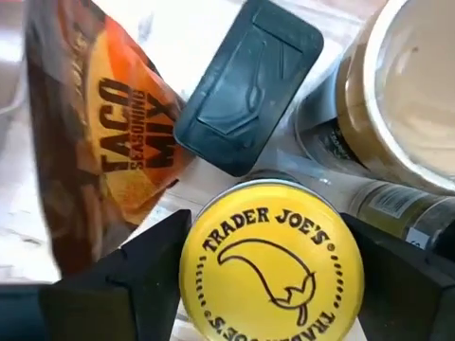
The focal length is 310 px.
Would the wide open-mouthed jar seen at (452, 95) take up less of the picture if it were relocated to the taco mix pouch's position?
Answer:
yes
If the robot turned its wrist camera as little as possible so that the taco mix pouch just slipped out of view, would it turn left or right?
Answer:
right
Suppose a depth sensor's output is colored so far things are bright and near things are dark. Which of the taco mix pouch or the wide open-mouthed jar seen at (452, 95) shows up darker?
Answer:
the wide open-mouthed jar
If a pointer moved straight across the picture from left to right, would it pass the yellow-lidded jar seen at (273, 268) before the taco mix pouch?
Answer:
no
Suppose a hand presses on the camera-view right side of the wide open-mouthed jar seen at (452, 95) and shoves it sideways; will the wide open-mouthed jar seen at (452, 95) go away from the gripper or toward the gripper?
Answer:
toward the gripper
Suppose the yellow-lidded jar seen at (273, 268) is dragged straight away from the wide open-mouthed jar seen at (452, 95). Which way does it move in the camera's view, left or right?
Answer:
left
